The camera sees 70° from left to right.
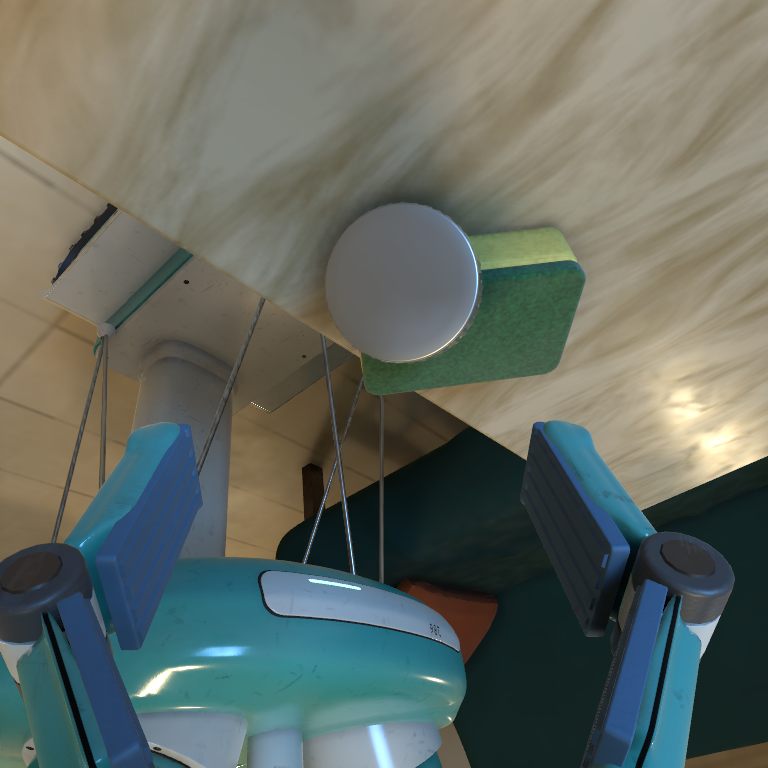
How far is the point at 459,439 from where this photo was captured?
108.9cm

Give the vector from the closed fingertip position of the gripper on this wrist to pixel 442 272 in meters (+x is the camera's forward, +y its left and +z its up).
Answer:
(0.070, -0.027, 0.064)

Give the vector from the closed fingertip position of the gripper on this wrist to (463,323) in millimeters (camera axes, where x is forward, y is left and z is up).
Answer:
(69, -34, 45)

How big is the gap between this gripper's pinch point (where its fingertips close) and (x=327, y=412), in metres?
1.41

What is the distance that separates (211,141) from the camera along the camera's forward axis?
0.19m

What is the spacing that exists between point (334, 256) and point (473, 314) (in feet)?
0.19

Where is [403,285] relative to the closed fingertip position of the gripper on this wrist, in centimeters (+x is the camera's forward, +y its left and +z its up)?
(7.4, -1.2, 6.0)

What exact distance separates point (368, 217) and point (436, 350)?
0.06 metres

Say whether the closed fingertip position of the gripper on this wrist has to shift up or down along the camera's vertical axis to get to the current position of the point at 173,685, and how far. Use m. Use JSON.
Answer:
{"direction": "down", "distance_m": 0.186}

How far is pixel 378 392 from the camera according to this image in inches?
10.22

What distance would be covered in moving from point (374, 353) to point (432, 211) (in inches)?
2.27

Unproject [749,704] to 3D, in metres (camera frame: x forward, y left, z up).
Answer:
(1.195, -0.801, -0.702)

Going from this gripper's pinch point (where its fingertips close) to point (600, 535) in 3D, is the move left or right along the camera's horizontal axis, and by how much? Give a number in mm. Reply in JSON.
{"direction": "right", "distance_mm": 45}

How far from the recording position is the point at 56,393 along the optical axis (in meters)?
1.33

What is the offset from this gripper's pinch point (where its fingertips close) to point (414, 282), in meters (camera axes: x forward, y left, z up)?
(0.073, -0.016, 0.061)

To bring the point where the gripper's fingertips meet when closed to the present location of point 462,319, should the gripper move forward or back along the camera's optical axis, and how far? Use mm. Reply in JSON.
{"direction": "forward", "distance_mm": 69}

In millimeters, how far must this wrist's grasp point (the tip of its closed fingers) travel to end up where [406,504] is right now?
996

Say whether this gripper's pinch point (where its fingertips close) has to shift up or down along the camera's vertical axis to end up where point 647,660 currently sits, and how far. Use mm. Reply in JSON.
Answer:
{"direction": "down", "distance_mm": 17}

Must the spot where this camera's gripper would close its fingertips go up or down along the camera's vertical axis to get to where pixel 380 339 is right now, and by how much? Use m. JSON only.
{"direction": "up", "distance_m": 0.040}

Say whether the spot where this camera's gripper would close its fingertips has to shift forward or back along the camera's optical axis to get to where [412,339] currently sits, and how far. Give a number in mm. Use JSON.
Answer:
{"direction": "forward", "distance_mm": 74}
